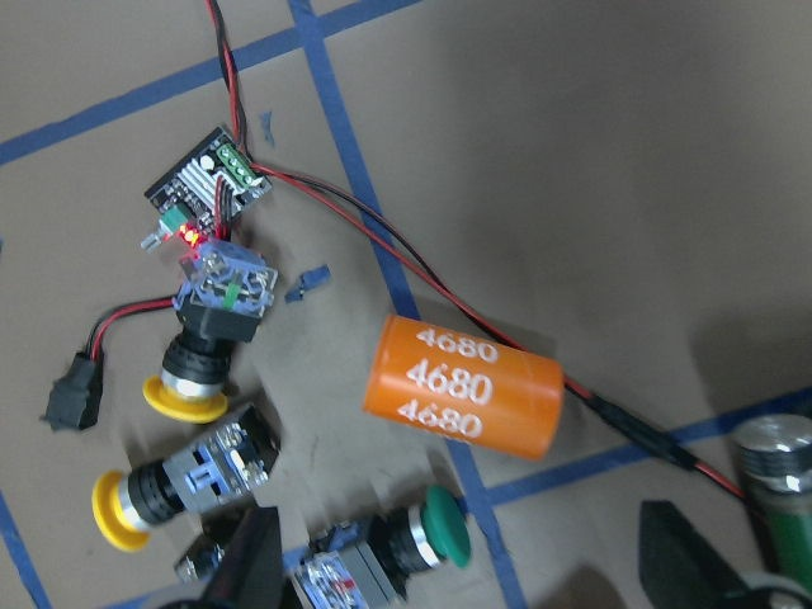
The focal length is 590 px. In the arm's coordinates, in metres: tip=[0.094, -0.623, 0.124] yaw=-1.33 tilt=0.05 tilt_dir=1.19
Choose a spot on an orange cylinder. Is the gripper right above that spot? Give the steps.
Orange cylinder: pixel (466, 387)
Where the gripper would land: (450, 425)
Offset right in the picture: about 0.007 m
Offset up in the picture: about 0.017 m
Picture right, in the arm's axes = (cos(yaw), sin(yaw)) = (cos(-1.33), sin(-1.33)) = (0.238, -0.971)
Picture up, in the arm's axes = (-sin(yaw), cos(yaw)) = (0.971, 0.238)
Move = offset right * picture right + offset up * picture up = 0.007 * (0.238, -0.971) + 0.017 * (0.971, 0.238) = (0.018, -0.003) m
Goal = tip + move = (0.094, -0.623) + (0.018, -0.003) = (0.112, -0.626) m
Length of the move = sqrt(0.018^2 + (-0.003)^2) = 0.018 m
Lined up (within 0.02 m)? 0.018 < 0.02, so yes
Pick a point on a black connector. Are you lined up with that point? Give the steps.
Black connector: pixel (74, 399)
Where the gripper would land: (450, 425)
Offset right in the picture: about -0.183 m
Offset up in the picture: about 0.006 m
Picture right, in the arm's axes = (cos(yaw), sin(yaw)) = (cos(-1.33), sin(-1.33)) = (0.238, -0.971)
Picture up, in the arm's axes = (-sin(yaw), cos(yaw)) = (0.971, 0.238)
Move = offset right * picture right + offset up * picture up = -0.183 * (0.238, -0.971) + 0.006 * (0.971, 0.238) = (-0.038, 0.179) m
Goal = tip + move = (0.094, -0.623) + (-0.038, 0.179) = (0.056, -0.444) m
Length of the move = sqrt((-0.038)^2 + 0.179^2) = 0.183 m
Lined up (within 0.02 m)? 0.183 >= 0.02, so no
